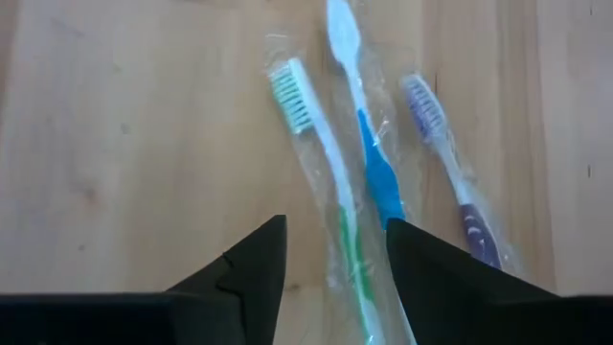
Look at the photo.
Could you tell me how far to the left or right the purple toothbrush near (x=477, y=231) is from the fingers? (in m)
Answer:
0.068 m to the right
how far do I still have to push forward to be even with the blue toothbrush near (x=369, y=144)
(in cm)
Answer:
~3.8 cm
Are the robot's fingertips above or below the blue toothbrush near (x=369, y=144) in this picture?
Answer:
below
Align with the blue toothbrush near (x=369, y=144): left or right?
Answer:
right
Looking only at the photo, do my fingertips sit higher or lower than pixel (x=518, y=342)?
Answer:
higher
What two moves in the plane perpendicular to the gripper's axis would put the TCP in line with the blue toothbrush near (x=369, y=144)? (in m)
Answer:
0.016 m to the right; 0.021 m up
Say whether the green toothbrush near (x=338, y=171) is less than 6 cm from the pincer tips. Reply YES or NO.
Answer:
YES
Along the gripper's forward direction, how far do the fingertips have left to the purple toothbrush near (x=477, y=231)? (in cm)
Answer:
~3.0 cm
